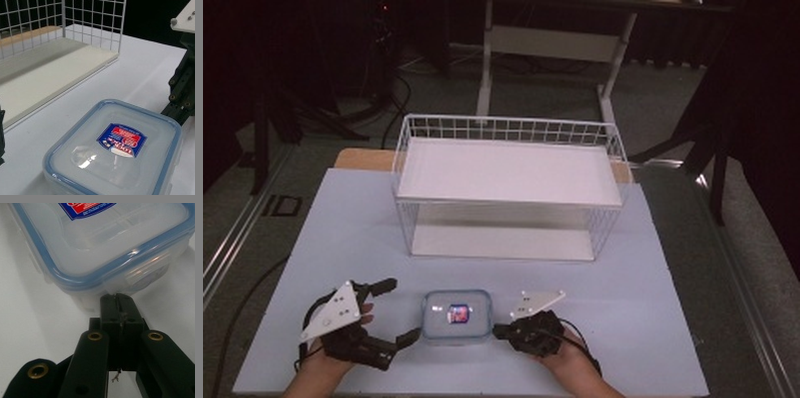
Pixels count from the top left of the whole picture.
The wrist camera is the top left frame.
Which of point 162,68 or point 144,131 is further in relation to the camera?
point 162,68

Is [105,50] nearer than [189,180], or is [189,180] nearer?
[189,180]

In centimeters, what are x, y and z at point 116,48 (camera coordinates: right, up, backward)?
(4.5, 11.5, -52.7)

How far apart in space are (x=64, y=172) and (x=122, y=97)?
20.8 centimetres

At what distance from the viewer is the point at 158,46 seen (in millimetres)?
578

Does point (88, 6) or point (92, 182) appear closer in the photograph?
point (92, 182)

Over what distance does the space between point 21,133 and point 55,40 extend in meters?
0.311

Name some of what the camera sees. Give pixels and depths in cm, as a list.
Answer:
- box (112, 163): 17.5 cm

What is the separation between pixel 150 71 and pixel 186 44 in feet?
0.672

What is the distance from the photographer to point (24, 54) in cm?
44.2

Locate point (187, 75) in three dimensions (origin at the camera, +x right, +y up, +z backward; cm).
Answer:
(10.6, 2.6, -26.3)

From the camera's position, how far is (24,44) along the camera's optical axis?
19.15 inches

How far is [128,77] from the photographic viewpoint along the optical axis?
416 millimetres

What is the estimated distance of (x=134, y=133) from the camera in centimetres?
20.5

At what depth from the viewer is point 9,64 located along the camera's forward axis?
0.398 meters

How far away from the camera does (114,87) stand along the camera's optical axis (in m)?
0.380

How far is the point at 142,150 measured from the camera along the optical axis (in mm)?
189

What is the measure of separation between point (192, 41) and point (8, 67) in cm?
30.1
